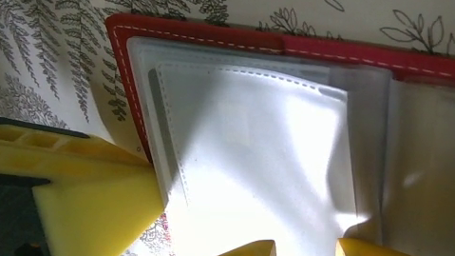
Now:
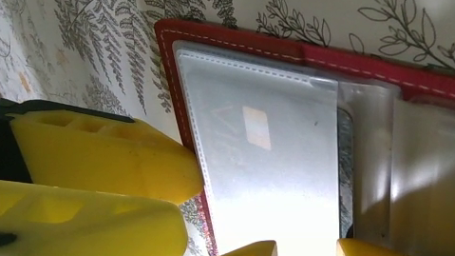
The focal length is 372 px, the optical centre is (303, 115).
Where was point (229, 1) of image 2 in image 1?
[223, 7]
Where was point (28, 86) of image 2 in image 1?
out of view
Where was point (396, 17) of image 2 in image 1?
[421, 39]
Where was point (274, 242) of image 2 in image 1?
moved
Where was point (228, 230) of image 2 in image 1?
[195, 246]
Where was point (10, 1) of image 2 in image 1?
out of view
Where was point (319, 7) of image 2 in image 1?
[336, 22]
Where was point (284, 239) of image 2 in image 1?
hidden
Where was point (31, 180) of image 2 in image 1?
out of view
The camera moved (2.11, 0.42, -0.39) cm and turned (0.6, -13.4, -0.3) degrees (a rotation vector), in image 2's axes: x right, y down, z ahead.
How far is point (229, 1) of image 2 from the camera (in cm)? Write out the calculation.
In image 1: (223, 7)
Lens distortion: small
Without the rotation = (223, 7) rotated by (-0.6, 13.4, 0.3) degrees = (312, 13)
Shift in x = 312 − 229 = 83 px
Pixels from centre = 312 − 303 = 9 px
Depth = (focal length × move right − pixels from centre × move ahead) ÷ shift = (372 × 2.11 − 9 × (-0.39)) ÷ 83 = (784.92 − (-3.51)) ÷ 83 = 788.43 ÷ 83 = 9.5 cm
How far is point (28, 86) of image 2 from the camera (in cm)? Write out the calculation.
In image 1: out of view, so can't triangulate
Estimated depth ≈ 31.7 cm
